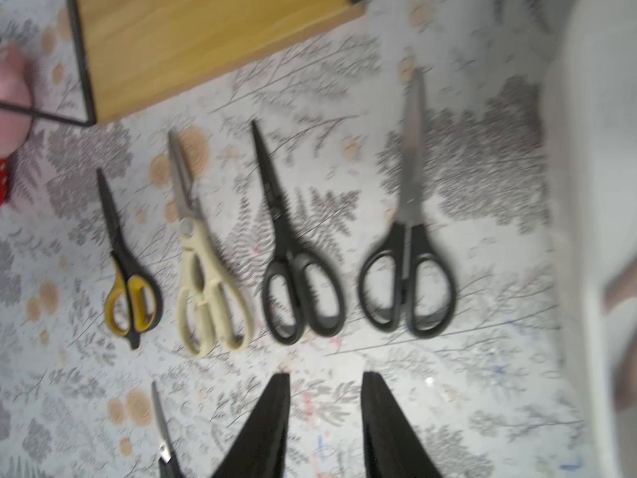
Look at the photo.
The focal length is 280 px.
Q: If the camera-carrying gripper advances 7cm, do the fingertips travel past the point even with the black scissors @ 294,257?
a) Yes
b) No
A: b
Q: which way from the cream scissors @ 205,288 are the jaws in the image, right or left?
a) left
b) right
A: b
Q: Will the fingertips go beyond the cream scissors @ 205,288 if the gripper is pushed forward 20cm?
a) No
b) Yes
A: b
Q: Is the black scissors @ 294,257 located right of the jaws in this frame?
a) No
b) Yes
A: a
